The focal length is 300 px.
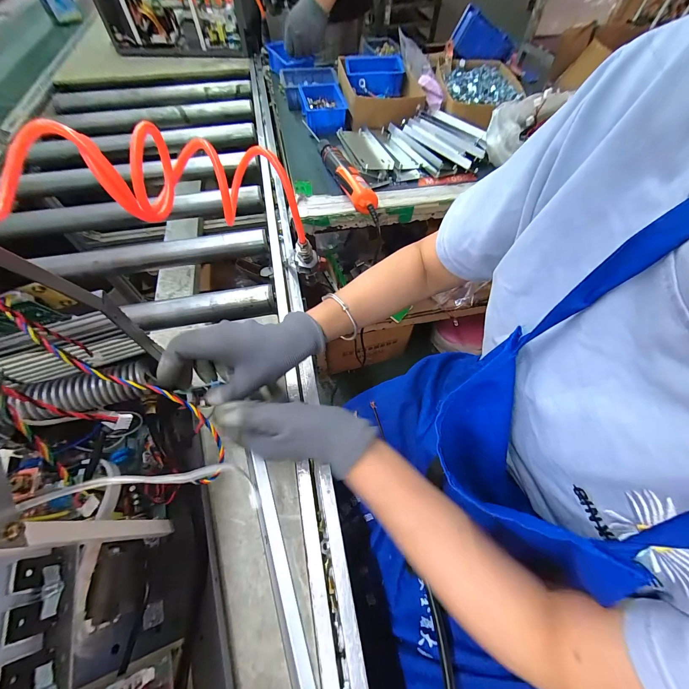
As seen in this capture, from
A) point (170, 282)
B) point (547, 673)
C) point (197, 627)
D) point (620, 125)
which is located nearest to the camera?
point (620, 125)

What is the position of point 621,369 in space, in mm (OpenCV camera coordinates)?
(153, 14, 165)

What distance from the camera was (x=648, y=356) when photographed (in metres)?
0.153

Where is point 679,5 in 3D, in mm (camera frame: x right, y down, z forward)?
(1475, -1495, 1311)

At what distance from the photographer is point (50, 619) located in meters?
0.173

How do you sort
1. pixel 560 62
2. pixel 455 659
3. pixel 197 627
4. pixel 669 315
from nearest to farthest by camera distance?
pixel 669 315, pixel 197 627, pixel 455 659, pixel 560 62

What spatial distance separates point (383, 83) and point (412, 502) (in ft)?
3.154

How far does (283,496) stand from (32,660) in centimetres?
20.4

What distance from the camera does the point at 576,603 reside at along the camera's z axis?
20.2 centimetres

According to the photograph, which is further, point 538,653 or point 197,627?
point 197,627

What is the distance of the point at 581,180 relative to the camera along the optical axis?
0.175m

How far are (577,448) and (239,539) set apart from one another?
12.63 inches

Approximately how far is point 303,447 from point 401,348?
99.6cm

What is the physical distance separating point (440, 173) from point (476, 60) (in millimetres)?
458

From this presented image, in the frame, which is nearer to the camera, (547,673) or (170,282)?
(547,673)

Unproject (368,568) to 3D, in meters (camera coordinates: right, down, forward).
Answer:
(0.034, 0.318, 0.422)

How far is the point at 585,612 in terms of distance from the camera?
19.4 centimetres

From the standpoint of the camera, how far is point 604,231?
175 mm

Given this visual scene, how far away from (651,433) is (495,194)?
0.672 ft

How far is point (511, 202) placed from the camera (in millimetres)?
239

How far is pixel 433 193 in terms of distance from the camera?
0.602m

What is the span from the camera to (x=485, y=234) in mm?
273

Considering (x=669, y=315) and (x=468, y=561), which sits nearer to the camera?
(x=669, y=315)
